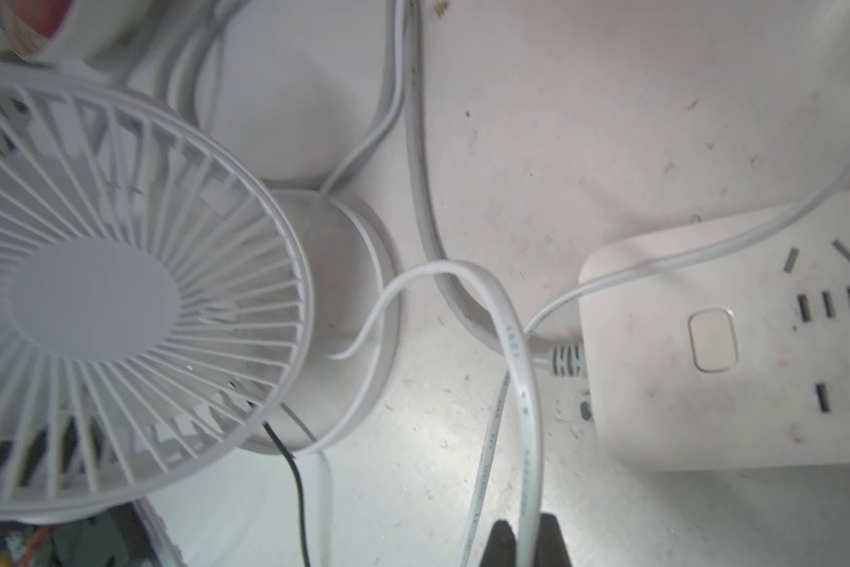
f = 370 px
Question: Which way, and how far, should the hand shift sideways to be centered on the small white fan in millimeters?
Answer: 136 to the left

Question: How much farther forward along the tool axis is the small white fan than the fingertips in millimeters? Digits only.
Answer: 50

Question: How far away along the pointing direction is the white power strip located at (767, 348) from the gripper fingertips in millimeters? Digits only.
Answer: 32

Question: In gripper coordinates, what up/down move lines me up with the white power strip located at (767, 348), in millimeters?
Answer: 31 up

